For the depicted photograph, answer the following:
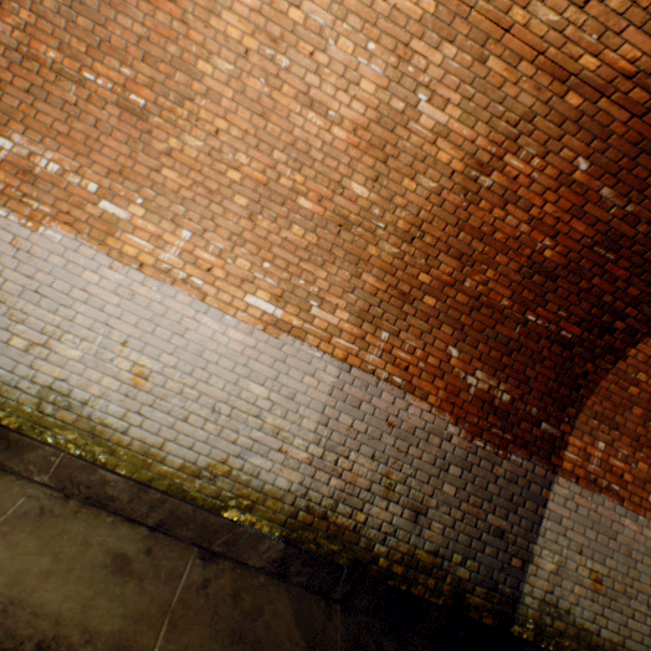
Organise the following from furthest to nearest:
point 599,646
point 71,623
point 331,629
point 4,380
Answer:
1. point 599,646
2. point 4,380
3. point 331,629
4. point 71,623

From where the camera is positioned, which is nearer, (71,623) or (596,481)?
(71,623)

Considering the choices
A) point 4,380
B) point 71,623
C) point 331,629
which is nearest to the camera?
point 71,623

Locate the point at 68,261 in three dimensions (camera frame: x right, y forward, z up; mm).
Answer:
(-2261, 3637, 576)

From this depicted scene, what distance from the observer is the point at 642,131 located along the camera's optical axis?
3.08 meters

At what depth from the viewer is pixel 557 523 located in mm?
4144

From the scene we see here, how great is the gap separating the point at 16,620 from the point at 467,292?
414 cm

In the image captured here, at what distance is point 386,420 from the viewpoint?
3.97 meters

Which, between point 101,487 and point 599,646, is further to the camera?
point 599,646

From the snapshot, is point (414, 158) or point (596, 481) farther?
point (596, 481)

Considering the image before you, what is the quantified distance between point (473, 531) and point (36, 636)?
11.4 feet

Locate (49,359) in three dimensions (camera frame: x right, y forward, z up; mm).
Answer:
(-2297, 3473, -277)

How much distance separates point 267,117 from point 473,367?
3282mm

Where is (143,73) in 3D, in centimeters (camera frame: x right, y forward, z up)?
(-168, 370, 235)

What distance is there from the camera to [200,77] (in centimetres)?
367

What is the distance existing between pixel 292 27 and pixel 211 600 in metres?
4.55

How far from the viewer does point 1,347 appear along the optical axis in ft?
11.2

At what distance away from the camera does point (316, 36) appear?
10.9 feet

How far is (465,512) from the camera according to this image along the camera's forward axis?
3.97 m

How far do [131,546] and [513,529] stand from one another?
138 inches

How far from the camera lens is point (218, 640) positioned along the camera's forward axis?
2.70 metres

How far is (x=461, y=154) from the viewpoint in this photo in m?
3.65

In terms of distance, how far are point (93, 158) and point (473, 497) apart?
4938mm
